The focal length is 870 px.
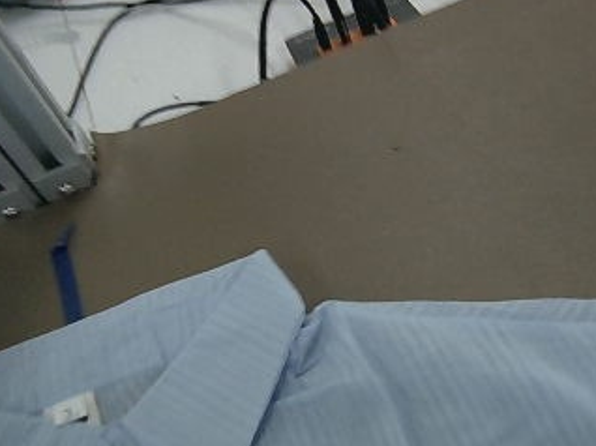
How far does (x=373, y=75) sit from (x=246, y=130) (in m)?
0.077

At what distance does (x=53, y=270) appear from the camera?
0.454m

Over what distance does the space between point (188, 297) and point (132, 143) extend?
0.353 ft

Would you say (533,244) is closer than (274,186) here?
Yes

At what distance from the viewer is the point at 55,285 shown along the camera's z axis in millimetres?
450

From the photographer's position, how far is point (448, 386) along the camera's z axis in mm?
376

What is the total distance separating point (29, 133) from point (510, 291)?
24.7 cm

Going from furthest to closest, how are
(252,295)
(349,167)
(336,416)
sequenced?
(349,167) > (252,295) > (336,416)

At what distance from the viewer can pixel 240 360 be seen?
15.86 inches

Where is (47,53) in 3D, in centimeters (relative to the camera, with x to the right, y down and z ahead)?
(-20.3, -13.8, 70.4)

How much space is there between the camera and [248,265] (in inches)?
16.87

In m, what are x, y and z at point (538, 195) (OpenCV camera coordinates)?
(0.116, -0.013, 0.416)

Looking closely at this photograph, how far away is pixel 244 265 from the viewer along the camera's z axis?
430mm

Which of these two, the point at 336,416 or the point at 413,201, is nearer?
the point at 336,416

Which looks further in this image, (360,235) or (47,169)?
(47,169)

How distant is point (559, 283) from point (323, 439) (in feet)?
0.416

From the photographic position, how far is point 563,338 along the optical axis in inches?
14.80

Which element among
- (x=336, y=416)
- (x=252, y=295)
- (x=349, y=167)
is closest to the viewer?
(x=336, y=416)

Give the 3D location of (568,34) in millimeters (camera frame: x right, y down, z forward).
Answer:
(145, -101, 463)

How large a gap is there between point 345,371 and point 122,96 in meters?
0.354

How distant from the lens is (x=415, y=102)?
1.516 feet

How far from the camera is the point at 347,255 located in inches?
16.61

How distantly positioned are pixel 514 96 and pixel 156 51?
1.076ft
